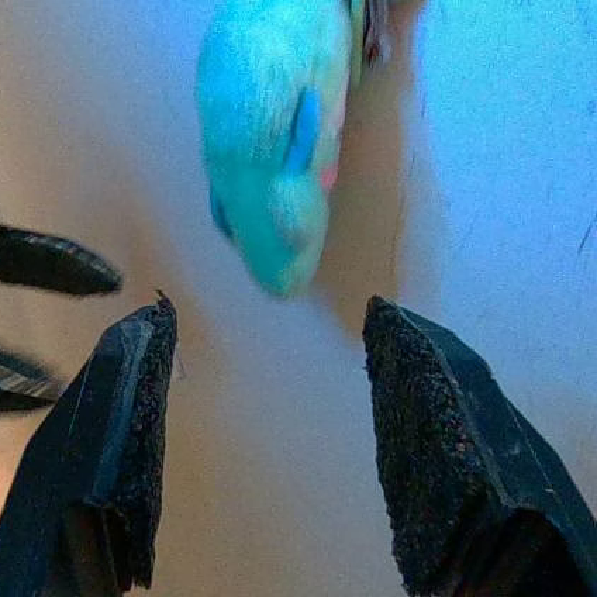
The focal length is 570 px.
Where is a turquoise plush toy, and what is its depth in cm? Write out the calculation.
Position in the image: (289, 41)
Edges: (199, 63), (344, 116)
Size in the image = √((344 − 199)² + (116 − 63)²) = 154 px
Actual size ≈ 4.5 cm
Depth = focal length × actual size ÷ size in the image = 570 × 4.5 ÷ 154 = 16.7 cm
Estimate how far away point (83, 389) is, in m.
0.084
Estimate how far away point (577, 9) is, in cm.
13.5
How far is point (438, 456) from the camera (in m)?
0.076
